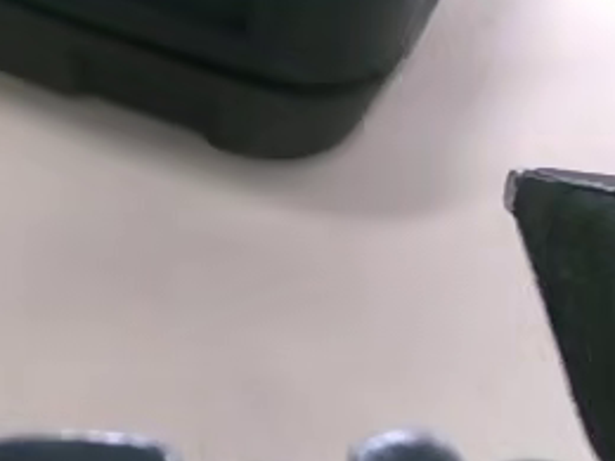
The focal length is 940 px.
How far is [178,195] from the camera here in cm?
19.1

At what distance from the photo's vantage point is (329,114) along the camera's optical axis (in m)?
0.191

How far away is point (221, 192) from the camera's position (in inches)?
7.65

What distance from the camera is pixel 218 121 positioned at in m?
0.192

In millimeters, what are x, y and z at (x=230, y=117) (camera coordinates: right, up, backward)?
(-16, 23, -190)

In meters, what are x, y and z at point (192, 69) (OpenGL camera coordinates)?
(-0.022, 0.032, -0.181)

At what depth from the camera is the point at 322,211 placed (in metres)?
0.198

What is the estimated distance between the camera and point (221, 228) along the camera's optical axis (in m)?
0.188

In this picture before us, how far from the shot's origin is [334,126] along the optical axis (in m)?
0.196

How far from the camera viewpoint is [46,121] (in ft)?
0.640

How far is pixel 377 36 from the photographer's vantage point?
7.05 inches

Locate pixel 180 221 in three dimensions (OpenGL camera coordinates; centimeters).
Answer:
(-2.5, 0.2, -18.8)
